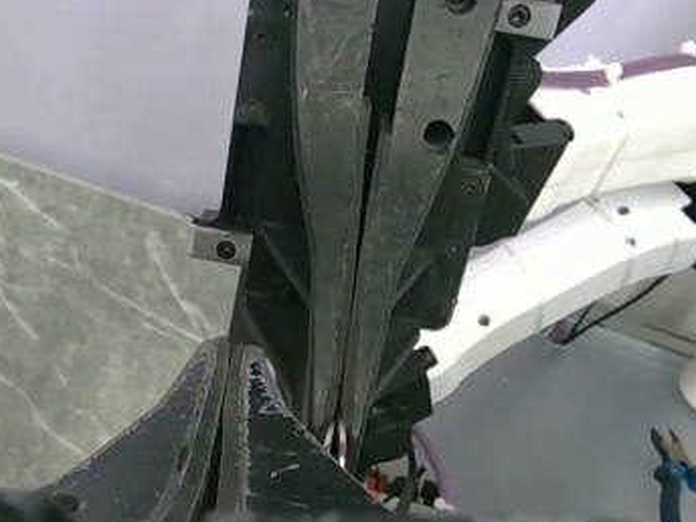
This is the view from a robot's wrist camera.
the spot at pixel (369,338) camera depth: 0.17 metres
the spot at pixel (318,304) depth from viewpoint: 0.17 metres
the spot at pixel (193,308) distance from lens: 0.65 metres
camera-nearest of the spot at pixel (660,351) and the spot at pixel (514,425): the spot at pixel (514,425)
the spot at pixel (369,338) ↔ the spot at pixel (514,425) distance: 0.56 metres
camera distance difference the spot at pixel (692,438) vs the spot at pixel (65,383): 0.26 metres
line length the spot at pixel (660,351) to the spot at pixel (318,304): 0.80 metres
